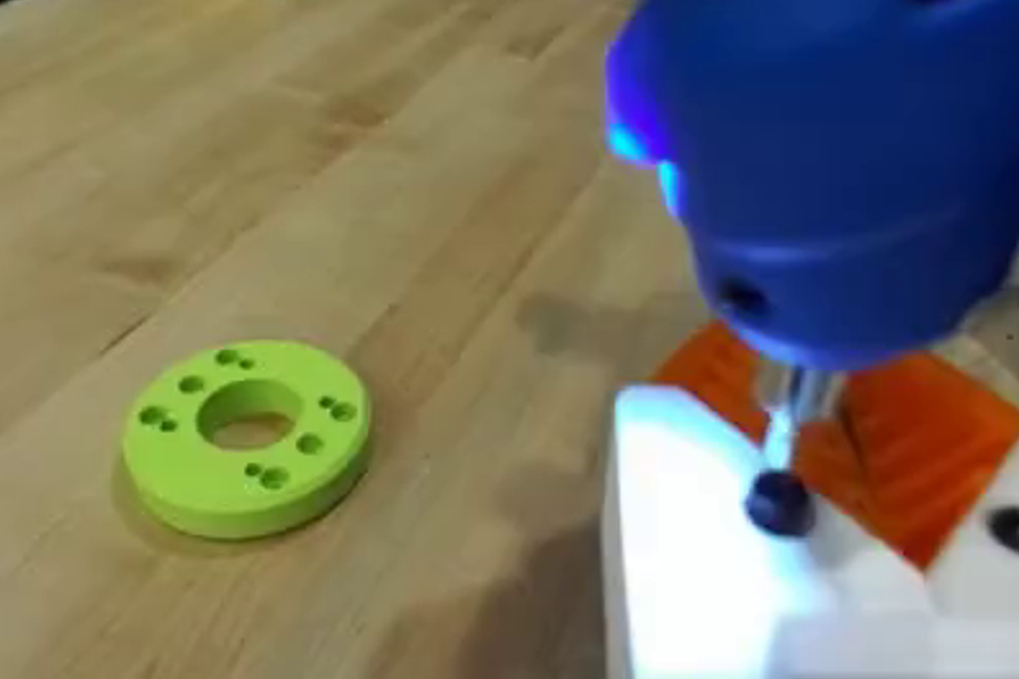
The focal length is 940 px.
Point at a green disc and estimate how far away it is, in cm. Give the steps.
Position in the image: (227, 495)
Opposite edges: (124, 441), (366, 441)
Apparent span = 366 − 124 = 242 px
Actual span ≈ 8.6 cm
Depth = focal length × actual span / apparent span = 940 × 8.6 / 242 = 33.4 cm
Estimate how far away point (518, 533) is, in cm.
34.5
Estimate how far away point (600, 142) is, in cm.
58.3
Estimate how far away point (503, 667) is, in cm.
30.4
